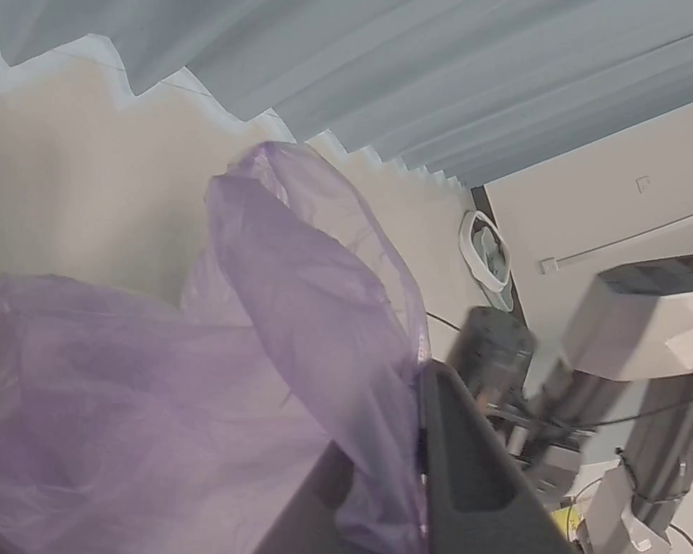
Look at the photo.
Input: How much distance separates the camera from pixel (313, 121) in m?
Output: 0.767 m.
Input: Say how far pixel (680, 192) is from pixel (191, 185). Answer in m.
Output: 2.204 m.
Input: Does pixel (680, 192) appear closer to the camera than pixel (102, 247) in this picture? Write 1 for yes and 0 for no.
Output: 0
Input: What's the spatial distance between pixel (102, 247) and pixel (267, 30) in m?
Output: 0.412 m.
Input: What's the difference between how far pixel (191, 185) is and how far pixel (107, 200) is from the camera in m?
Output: 0.122 m.
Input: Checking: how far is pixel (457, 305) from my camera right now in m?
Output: 1.476 m.
